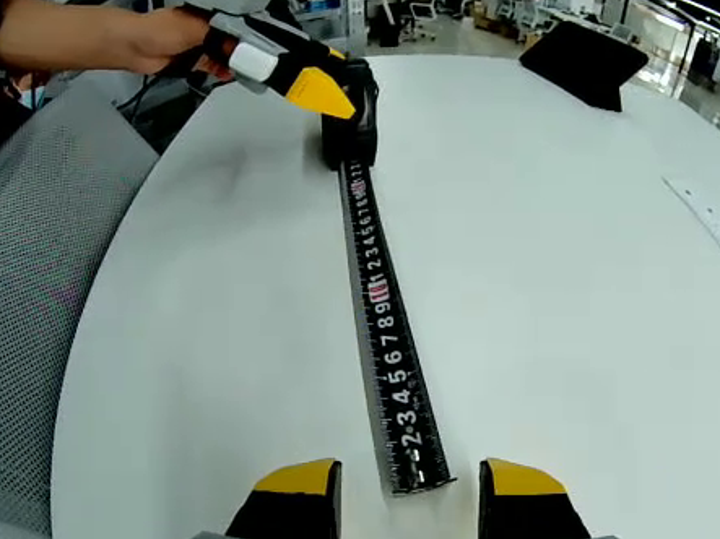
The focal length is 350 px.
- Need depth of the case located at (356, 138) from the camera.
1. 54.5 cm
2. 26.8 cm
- 2
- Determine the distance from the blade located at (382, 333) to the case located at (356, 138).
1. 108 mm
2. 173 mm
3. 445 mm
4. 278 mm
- 2
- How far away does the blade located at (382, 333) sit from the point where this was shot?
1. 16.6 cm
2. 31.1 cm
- 1
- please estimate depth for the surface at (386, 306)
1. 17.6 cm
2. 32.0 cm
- 1
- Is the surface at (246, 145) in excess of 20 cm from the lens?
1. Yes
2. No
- 1
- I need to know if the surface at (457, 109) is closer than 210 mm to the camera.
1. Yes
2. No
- 2
